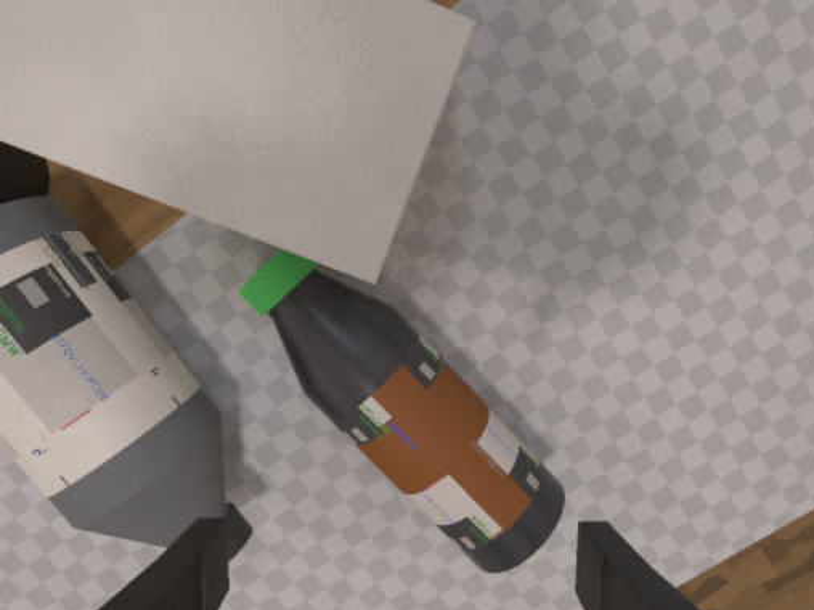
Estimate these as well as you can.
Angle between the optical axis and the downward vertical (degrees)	10
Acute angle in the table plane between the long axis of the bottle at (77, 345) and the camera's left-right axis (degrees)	56
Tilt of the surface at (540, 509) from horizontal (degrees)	36
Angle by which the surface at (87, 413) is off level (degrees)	23
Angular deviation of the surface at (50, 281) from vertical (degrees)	37
